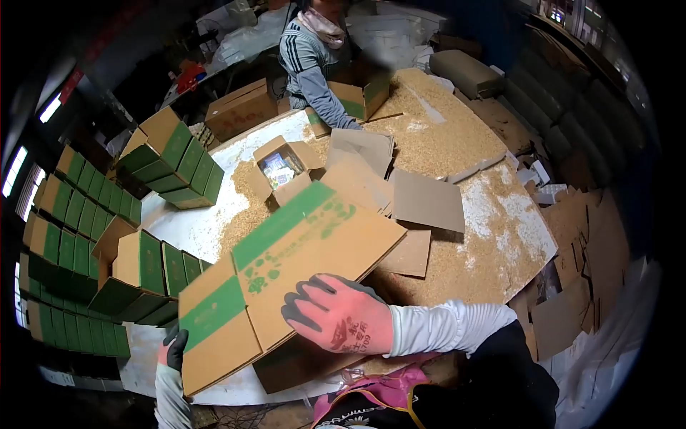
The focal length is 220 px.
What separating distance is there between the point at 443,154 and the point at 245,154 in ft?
2.96

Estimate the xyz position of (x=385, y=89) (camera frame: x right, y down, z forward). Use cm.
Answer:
(25.1, -59.4, 93.0)

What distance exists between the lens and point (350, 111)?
3.068ft

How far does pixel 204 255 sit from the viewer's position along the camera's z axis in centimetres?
80.6

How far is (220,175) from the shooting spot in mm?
951

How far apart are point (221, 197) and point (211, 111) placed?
51.63 inches

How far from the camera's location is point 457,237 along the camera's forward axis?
650mm

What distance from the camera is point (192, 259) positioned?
64.9 cm

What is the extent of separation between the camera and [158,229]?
933 millimetres

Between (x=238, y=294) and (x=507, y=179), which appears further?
(x=507, y=179)

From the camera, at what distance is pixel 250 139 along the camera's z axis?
3.520 ft

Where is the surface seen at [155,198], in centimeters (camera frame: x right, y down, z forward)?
(-109.2, -7.8, 101.6)

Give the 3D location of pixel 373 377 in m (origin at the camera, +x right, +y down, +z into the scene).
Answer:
(0.115, 0.476, 0.488)

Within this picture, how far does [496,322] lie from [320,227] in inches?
12.77

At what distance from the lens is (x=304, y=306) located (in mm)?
234

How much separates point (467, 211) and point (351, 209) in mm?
552

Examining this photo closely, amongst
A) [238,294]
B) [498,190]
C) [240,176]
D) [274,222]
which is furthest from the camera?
[240,176]

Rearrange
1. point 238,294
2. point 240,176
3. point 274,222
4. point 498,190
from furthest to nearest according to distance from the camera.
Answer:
point 240,176 → point 498,190 → point 274,222 → point 238,294

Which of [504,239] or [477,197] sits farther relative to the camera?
[477,197]

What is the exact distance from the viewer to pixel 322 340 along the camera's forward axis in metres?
0.21

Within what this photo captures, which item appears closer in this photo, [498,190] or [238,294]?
[238,294]

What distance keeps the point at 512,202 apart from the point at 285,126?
111.7 cm

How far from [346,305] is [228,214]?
0.81 meters
